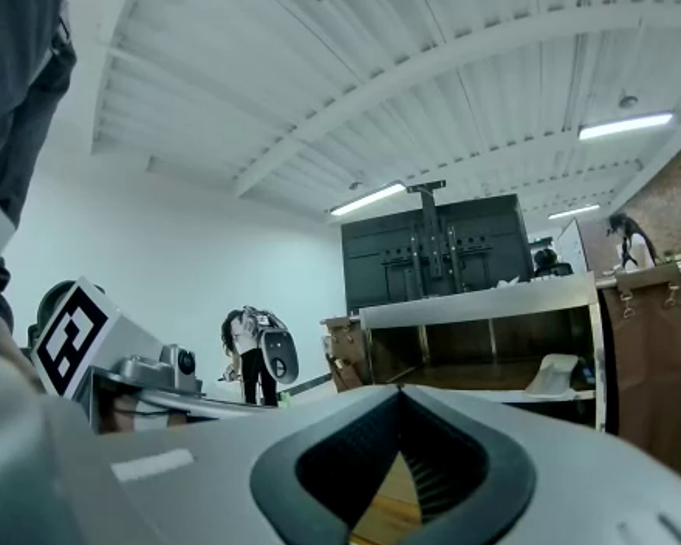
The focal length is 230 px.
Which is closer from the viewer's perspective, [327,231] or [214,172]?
[214,172]

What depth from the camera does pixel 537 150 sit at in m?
2.302

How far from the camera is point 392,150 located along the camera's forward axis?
8.759 ft

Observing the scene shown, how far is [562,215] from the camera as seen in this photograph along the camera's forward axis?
362.8 cm

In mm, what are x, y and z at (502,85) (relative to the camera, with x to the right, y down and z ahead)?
(1435, -1829, 1515)

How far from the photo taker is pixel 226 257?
9.439ft

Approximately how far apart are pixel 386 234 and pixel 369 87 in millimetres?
1345

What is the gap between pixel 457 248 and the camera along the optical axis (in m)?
1.173

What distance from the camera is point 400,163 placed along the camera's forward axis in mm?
2907

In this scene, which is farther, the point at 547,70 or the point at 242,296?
the point at 242,296

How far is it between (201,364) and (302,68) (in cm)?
295.4

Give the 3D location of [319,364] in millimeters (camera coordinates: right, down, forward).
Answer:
(-348, 1384, 3491)

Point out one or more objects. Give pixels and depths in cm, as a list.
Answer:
- pale slipper [561, 372]: 44.3 cm

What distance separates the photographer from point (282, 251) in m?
3.479

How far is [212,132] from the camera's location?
2161mm

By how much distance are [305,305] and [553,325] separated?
3212 mm

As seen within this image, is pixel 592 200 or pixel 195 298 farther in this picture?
pixel 592 200

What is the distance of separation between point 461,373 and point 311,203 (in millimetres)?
3627
